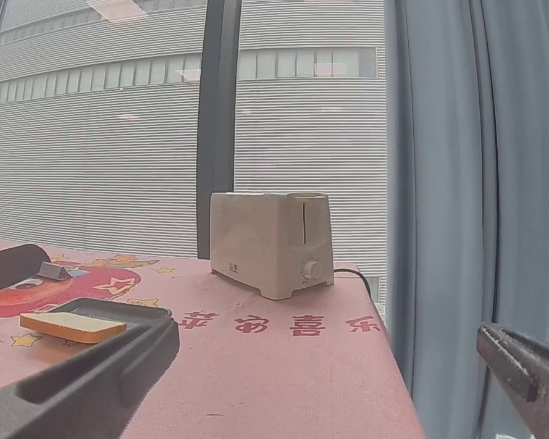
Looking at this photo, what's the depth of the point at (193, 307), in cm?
44.7
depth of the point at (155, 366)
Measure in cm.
9.5
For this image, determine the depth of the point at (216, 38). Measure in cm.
95.6
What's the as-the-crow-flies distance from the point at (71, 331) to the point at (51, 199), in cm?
127.9
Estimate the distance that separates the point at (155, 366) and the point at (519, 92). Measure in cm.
96.6
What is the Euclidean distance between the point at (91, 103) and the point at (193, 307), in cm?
115.1
